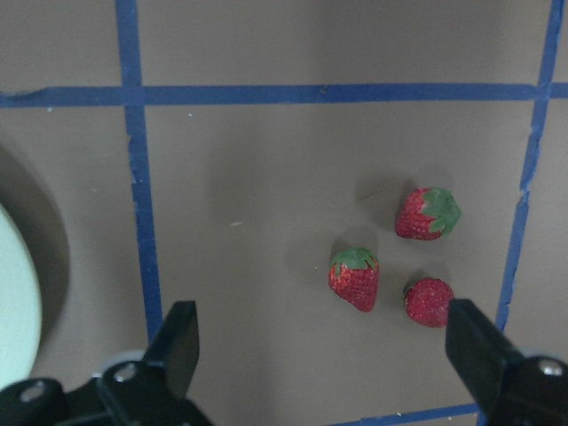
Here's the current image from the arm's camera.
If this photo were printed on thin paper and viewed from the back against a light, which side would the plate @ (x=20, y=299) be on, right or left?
Right.
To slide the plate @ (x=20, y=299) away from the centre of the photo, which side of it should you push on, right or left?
Right.
